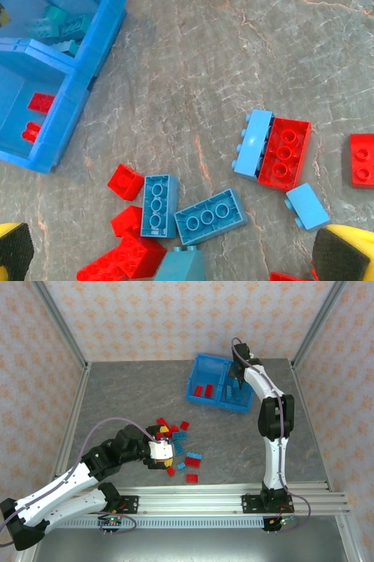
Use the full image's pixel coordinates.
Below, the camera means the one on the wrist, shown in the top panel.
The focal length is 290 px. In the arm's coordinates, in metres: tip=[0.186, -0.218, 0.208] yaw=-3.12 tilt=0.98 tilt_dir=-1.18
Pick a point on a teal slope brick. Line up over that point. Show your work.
Teal slope brick: pixel (180, 273)
Spot straight below the gripper: (286, 254)
Gap right in the image ≈ -0.083 m
Gap up in the image ≈ -0.015 m
Image right, in the arm's axes = (cos(yaw), sin(yaw)) = (cos(-3.12), sin(-3.12)) = (-1.000, -0.022)
Image up, in the arm's axes = (-sin(yaw), cos(yaw)) = (0.022, -1.000)
Move = gap right · image right + gap up · image up = -0.083 · (-1.000, -0.022) + (-0.015) · (0.022, -1.000) = (0.083, 0.017) m
Goal = tip + move = (0.186, -0.218) + (0.083, 0.017) = (0.269, -0.201) m
Distance to move = √(0.083² + 0.017²) = 0.085 m
Lined up before moving (within 0.02 m)? 0.085 ≥ 0.02, so no
